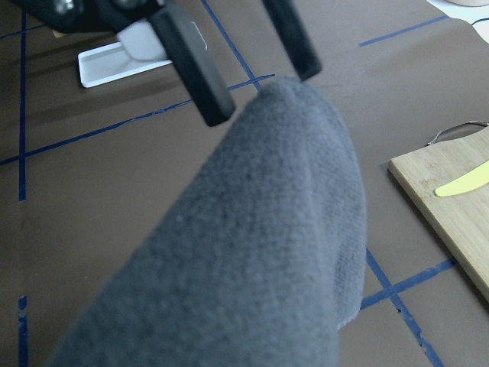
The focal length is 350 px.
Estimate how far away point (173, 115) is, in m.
0.581
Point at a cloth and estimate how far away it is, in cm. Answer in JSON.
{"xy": [247, 277], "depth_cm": 10.4}
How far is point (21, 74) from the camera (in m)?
0.694
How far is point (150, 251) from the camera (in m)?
0.107
